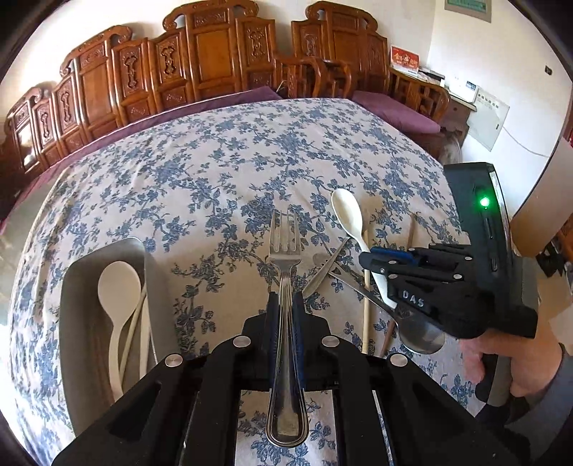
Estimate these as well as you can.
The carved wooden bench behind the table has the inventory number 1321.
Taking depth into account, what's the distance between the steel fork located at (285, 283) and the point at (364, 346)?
10.5 cm
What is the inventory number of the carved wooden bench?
The carved wooden bench's inventory number is 1321.
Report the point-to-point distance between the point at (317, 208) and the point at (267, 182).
8.6 cm
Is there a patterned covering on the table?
Yes, the table has a floral-patterned covering.
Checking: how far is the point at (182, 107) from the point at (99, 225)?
93.7 cm
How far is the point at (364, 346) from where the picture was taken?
17.5 cm
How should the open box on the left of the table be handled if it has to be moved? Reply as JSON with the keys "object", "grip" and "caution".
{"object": "open grey box", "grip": "hold it by opposite side walls", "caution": "keep it upright so the utensils inside do not fall out"}
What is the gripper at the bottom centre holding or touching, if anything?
It appears to be gripping the long handle of a metal utensil with tines.
